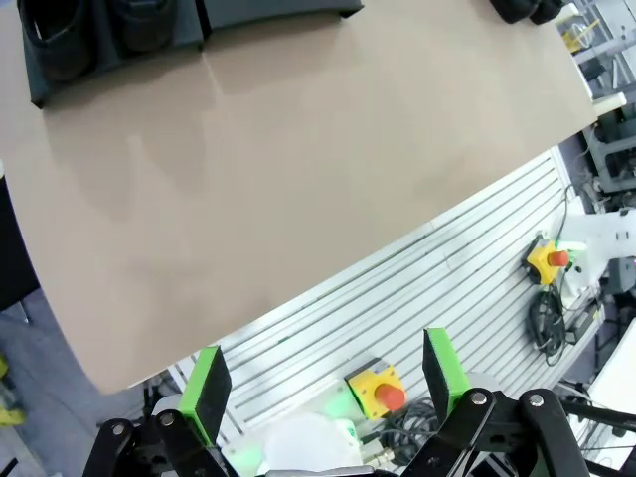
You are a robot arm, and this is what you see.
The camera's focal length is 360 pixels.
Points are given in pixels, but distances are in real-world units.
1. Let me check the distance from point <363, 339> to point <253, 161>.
Just about 36.0 cm.
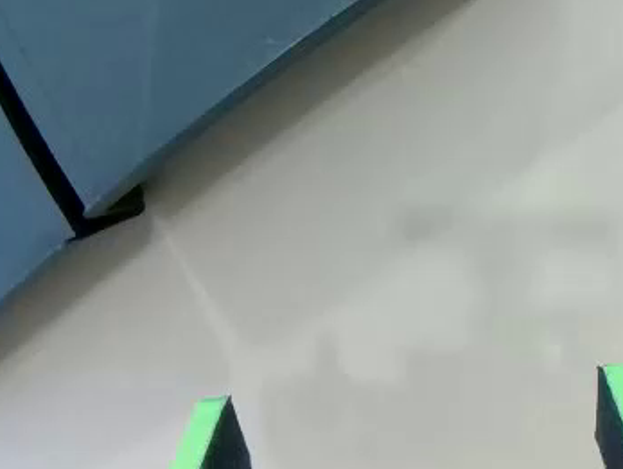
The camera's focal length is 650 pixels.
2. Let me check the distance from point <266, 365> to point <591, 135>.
Just about 15.7 cm.
